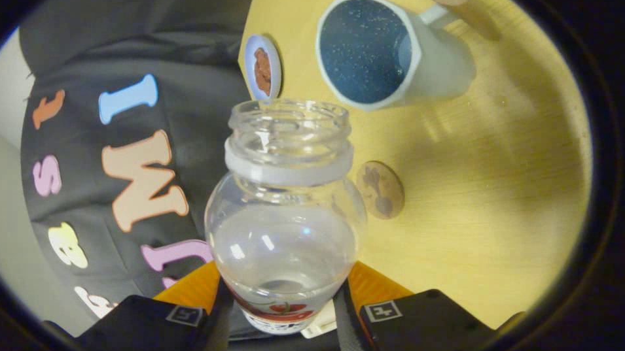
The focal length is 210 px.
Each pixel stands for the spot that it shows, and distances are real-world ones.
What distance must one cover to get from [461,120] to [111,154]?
3.155 feet

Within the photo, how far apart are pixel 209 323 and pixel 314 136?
0.10 m

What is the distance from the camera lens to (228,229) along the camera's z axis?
3.00 inches

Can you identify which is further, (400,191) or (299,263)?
(400,191)

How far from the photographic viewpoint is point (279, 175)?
0.07m

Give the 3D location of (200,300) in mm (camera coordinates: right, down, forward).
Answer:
(-52, 71, 77)

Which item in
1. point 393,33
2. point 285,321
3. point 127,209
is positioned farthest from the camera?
point 127,209

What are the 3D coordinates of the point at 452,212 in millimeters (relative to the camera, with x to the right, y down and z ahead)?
(151, 44, 190)

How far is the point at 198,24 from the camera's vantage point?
67.8 cm

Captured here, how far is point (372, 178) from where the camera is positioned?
29.4 centimetres

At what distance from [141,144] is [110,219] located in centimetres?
35.5

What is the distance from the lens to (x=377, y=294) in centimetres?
9.1

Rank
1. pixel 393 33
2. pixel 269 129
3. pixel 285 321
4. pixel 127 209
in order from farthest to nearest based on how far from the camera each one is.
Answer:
1. pixel 127 209
2. pixel 393 33
3. pixel 285 321
4. pixel 269 129

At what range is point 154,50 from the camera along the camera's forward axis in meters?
0.61

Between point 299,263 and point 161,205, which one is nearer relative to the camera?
point 299,263

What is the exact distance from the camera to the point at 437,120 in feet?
0.60

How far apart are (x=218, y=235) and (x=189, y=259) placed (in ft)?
2.43

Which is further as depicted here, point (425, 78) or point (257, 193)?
point (425, 78)

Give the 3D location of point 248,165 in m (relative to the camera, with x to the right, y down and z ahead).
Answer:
(-0.021, -0.004, 0.067)

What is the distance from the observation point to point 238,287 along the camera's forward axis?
3.12 inches

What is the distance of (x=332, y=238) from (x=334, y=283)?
0.091 feet

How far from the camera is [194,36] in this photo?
2.241 feet
